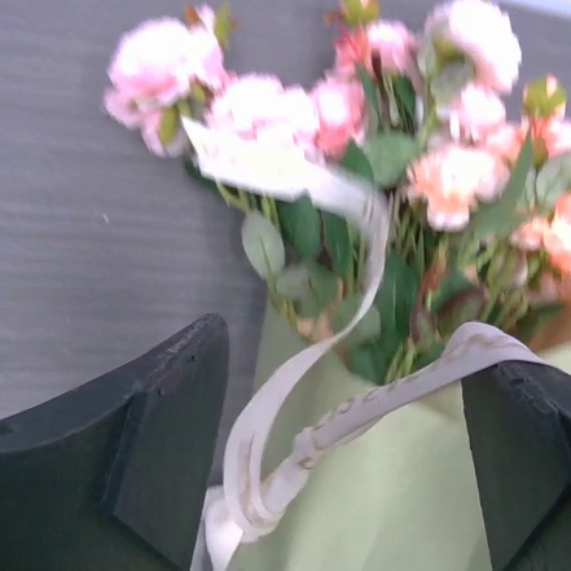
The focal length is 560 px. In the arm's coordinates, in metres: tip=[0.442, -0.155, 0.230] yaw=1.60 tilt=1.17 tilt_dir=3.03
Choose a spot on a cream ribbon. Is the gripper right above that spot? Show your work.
Cream ribbon: at (268, 170)
Spot straight below the gripper: (240, 381)
Gap right in the image ≈ 0.002 m
Gap up in the image ≈ 0.115 m
Image right, in the arm's axes = (cos(yaw), sin(yaw)) = (cos(1.60), sin(1.60)) = (-0.029, 1.000)
Image up, in the arm's axes = (-sin(yaw), cos(yaw)) = (-1.000, -0.029)
Move = gap right × image right + gap up × image up = 0.002 × (-0.029, 1.000) + 0.115 × (-1.000, -0.029) = (-0.115, -0.001) m
Goal = tip + move = (0.442, -0.155) + (-0.115, -0.001) = (0.327, -0.156) m
Length of the move = √((-0.115)² + (-0.001)²) = 0.115 m
Lined up (within 0.02 m)? 0.115 ≥ 0.02, so no
